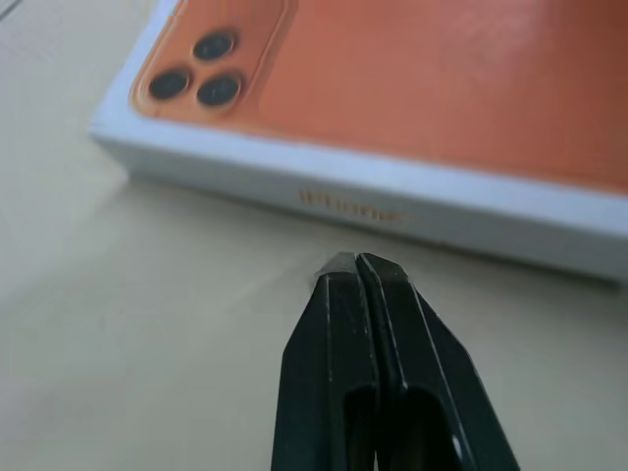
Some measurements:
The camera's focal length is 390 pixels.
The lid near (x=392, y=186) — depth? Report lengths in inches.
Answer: 4.0 inches
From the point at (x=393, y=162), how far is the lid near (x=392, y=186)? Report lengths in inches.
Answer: 0.3 inches
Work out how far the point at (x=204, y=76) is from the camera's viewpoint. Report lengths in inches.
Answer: 5.0 inches
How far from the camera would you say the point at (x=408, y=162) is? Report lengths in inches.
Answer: 4.1 inches
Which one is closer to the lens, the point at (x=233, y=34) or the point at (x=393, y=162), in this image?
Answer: The point at (x=393, y=162)
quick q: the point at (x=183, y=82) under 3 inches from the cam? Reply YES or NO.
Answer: NO
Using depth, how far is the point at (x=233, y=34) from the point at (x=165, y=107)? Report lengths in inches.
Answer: 1.4 inches
